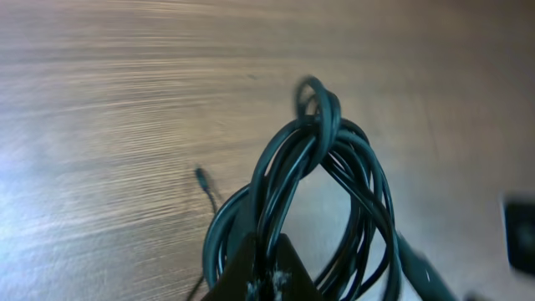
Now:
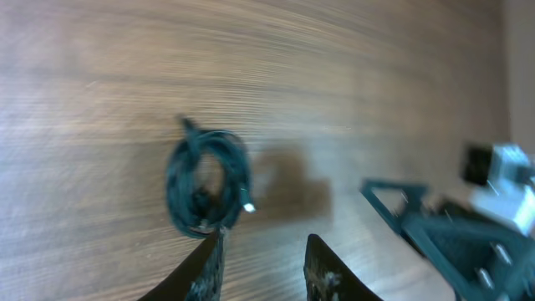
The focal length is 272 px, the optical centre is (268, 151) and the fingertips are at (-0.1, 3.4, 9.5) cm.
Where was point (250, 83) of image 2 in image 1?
[236, 142]
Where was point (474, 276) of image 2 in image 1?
out of view
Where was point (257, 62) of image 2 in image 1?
[239, 117]
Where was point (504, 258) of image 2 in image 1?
out of view
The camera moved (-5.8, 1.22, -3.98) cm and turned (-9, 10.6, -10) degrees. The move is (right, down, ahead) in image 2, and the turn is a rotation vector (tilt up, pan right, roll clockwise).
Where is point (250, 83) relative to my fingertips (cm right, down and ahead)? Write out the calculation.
In image 1: (236, 142)
Lens distortion: small
With the camera's turn undone = (236, 142) rotated by (9, -10.6, 10) degrees = (188, 87)
Disparity in x = 188 - 250 = -62 px
Pixels from centre = 188 - 268 = -80 px
Depth = (focal length * move right - pixels from centre * move ahead) / disparity = (272 * (-5.8) - (-80) * (-3.98)) / (-62) = (-1577.6 - 318.4) / (-62) = -1896 / (-62) = 30.6 cm
Right of the camera = (x - centre x) * depth / focal length = (250 - 268) * 30.6 / 272 = -2.0 cm
Down from the camera = (y - centre y) * depth / focal length = (83 - 151) * 30.6 / 272 = -7.7 cm
Offset = (right, down, depth) - fingertips = (-2.0, -7.7, 30.6) - (-0.1, 3.4, 9.5) = (-1.9, -11.1, 21.1) cm
Would closing now pinch that exact spot? no
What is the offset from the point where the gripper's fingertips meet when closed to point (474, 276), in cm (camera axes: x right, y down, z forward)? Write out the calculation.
In image 1: out of view, so can't triangulate
Depth by eye ≈ 19.5 cm
Right of the camera ≈ 15.0 cm
Down from the camera ≈ 9.1 cm
Offset = (right, down, depth) - fingertips = (15.0, 9.1, 19.5) - (-0.1, 3.4, 9.5) = (15.1, 5.7, 10.0) cm
Would closing now pinch that exact spot? no
